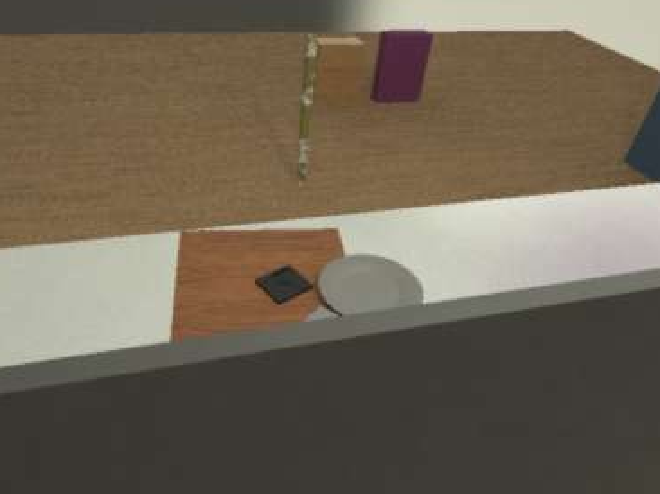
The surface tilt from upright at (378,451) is 0°.
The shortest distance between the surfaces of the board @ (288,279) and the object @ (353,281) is 11 mm.
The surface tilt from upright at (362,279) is 88°.
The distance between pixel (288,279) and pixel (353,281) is 130 mm.
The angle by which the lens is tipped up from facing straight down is 54°.
